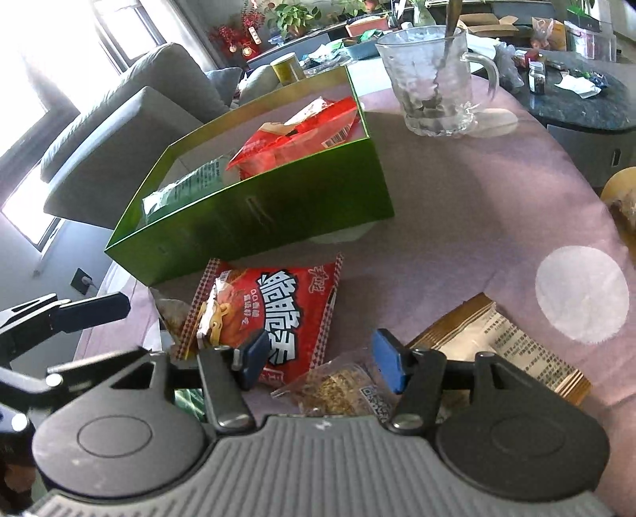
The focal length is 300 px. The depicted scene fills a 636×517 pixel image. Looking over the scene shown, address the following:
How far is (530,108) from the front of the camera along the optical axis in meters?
0.500

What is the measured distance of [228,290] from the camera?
7.44 inches

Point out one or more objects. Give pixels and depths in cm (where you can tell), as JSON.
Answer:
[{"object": "grey sofa", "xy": [119, 119], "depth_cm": 41.6}, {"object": "green box", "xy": [278, 215], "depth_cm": 21.3}, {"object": "red noodle packet", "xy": [274, 314], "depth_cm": 16.8}, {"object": "glass mug", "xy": [433, 80]}, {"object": "brown-and-white packet", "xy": [501, 342], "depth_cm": 12.1}]

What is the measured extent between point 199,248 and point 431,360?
0.214 m

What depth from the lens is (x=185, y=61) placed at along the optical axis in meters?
0.474

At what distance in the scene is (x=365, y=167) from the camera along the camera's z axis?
181 mm

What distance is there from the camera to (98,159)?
47.4 centimetres

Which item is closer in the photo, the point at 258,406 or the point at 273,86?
the point at 258,406

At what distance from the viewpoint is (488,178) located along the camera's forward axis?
0.199 metres

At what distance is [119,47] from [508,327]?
7.303 ft

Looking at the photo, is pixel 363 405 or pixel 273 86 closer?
pixel 363 405

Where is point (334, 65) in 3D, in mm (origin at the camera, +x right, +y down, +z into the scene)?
(47, -663, 833)

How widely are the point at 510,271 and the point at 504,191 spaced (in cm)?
7.2

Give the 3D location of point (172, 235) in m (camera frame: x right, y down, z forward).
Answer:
(-0.125, -0.024, 0.228)

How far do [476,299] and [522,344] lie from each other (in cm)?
3.8

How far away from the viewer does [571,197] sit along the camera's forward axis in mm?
156

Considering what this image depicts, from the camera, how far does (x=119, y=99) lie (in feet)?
1.479

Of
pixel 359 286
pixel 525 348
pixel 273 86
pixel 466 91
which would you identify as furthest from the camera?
pixel 273 86
